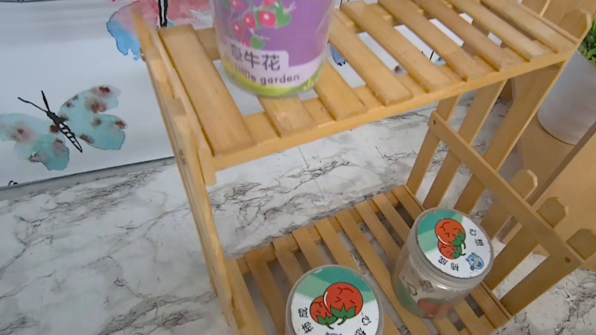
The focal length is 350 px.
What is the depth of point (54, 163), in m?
0.459
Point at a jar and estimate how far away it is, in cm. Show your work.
Position in the image: (447, 254)
Edge pixels: (402, 303), (473, 221)
Size in the image = sqrt((473 - 402)^2 + (303 - 221)^2) = 108 px
Physical size ≈ 11.3 cm
Depth = focal length * physical size / size in the image = 350 * 11.3 / 108 = 36.6 cm
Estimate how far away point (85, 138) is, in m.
0.452
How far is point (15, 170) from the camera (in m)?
0.443
